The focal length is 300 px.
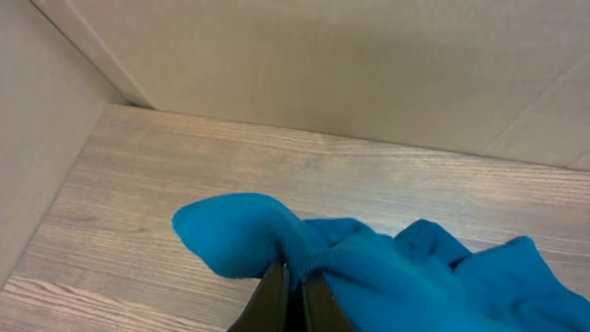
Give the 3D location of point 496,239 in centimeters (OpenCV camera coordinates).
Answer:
(33.2, 12.0, 49.1)

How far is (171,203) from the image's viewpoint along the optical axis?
0.565 meters

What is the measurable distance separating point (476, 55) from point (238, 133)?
1.420 ft

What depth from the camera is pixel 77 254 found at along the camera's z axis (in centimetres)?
53.5

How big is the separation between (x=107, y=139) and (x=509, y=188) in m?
0.801

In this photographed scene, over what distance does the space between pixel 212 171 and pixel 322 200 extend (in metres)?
0.221

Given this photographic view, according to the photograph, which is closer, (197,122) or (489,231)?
(489,231)

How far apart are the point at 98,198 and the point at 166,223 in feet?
0.520

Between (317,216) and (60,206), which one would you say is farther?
(60,206)

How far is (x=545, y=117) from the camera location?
441mm

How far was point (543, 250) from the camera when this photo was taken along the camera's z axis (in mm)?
477

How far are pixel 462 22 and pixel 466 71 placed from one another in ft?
0.258

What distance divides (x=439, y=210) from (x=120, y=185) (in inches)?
23.74

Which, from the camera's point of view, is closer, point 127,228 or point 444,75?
point 444,75

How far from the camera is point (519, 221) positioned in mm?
500

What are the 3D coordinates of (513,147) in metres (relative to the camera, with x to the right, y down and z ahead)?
(0.376, -0.034, 0.514)

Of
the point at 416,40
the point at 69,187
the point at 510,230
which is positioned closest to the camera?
the point at 416,40

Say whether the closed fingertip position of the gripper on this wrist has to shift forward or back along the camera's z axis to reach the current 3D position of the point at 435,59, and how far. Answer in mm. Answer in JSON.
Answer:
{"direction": "forward", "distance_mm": 298}

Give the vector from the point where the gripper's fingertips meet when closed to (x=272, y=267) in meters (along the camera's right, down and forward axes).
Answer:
(-0.006, -0.006, -0.012)

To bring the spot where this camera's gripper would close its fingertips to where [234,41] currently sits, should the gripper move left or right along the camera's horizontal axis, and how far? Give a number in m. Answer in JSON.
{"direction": "left", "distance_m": 0.090}

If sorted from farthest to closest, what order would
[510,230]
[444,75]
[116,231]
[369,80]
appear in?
[116,231], [510,230], [369,80], [444,75]

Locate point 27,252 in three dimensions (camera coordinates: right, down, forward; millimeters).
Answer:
(-494, 157, 545)

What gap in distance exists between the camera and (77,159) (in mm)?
627

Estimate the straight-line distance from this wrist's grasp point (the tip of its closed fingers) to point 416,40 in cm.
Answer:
37.0

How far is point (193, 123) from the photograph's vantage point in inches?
25.34

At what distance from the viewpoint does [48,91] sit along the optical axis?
0.543 meters

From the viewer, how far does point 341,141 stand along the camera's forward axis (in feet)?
1.953
